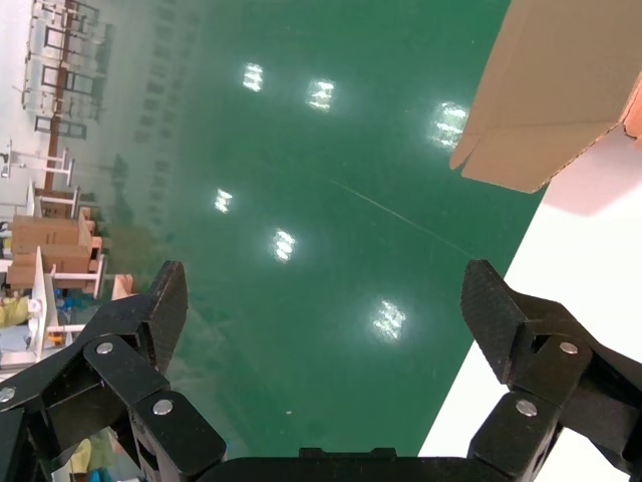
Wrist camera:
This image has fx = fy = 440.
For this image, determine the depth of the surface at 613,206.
27.6 cm
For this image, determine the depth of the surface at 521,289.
31.6 cm
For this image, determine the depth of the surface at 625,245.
27.0 cm
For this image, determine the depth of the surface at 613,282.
27.3 cm
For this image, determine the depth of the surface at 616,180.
27.6 cm
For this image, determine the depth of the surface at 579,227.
28.9 cm
